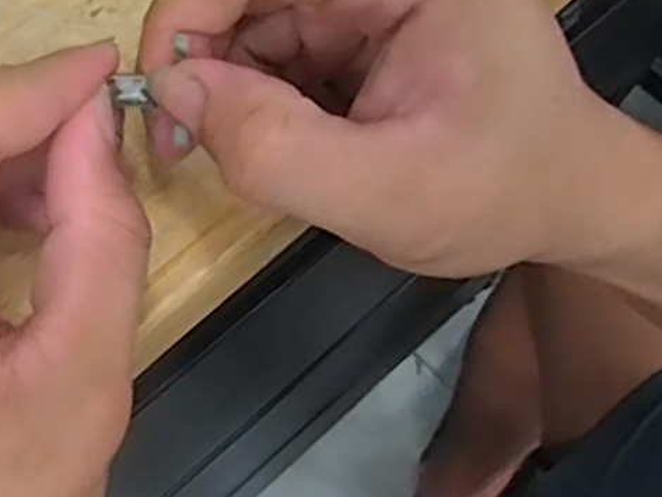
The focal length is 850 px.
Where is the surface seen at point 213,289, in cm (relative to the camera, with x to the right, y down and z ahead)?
(-3.1, 1.0, 22.3)

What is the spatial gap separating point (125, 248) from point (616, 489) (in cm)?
45.2

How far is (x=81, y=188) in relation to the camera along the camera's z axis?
0.536 ft

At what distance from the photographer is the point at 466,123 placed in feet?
0.57

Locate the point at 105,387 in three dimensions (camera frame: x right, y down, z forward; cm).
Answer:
(-4.2, 2.5, 15.7)

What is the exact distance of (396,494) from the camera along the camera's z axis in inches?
41.29

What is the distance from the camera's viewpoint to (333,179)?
0.17 m

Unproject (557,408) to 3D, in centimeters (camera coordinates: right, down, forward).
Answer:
(15.6, 10.9, 64.5)

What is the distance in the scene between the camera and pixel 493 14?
0.554 ft

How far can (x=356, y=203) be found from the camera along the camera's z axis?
0.562 ft

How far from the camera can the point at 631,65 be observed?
47.88 inches

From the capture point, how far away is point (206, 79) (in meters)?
0.17

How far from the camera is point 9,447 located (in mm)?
142
